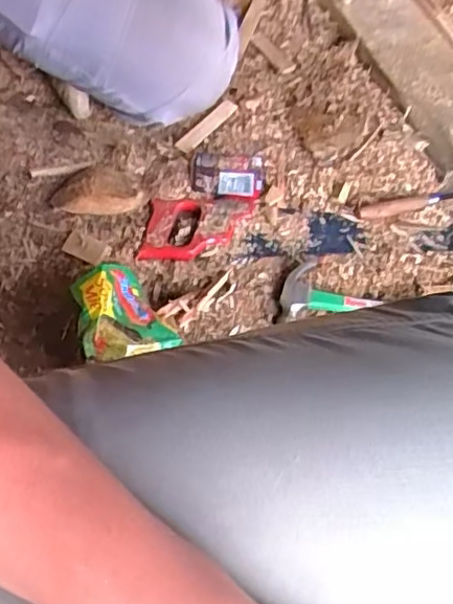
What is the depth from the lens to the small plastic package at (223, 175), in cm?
84.9
